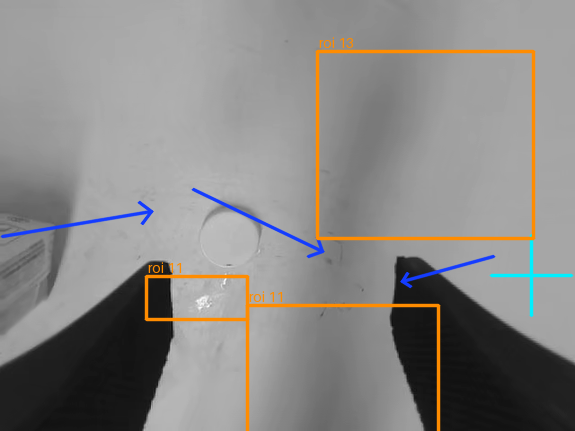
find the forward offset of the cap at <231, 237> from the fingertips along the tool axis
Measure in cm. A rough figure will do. 16cm
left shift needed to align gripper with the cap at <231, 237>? yes
